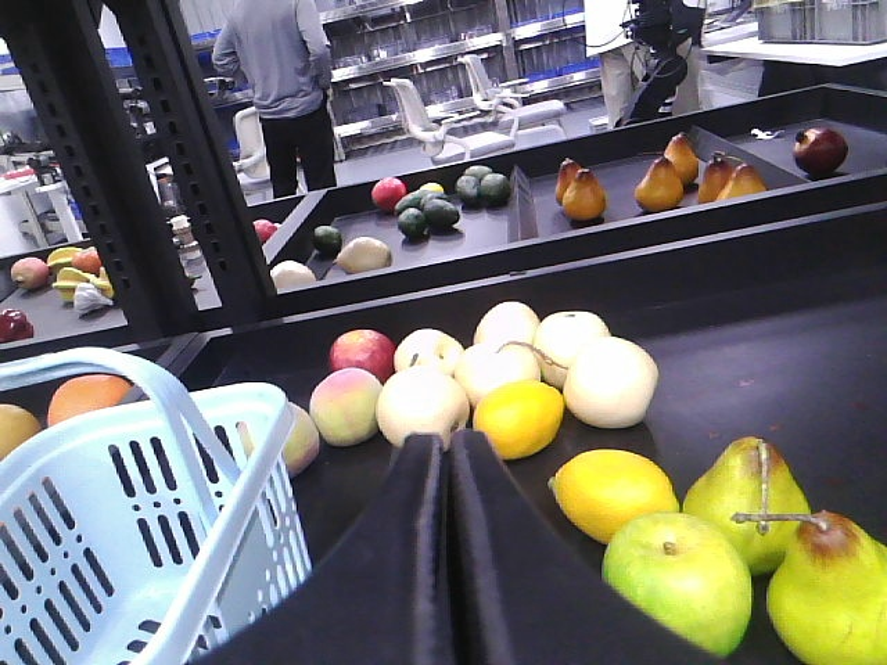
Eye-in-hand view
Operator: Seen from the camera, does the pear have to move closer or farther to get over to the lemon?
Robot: closer
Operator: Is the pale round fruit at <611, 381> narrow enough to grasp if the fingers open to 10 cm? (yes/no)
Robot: yes
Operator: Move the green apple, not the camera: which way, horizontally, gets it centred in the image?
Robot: left
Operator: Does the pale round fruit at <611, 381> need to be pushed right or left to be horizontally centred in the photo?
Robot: left
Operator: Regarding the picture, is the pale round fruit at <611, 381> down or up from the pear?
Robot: down
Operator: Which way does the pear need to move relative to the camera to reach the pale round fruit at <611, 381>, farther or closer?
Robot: closer
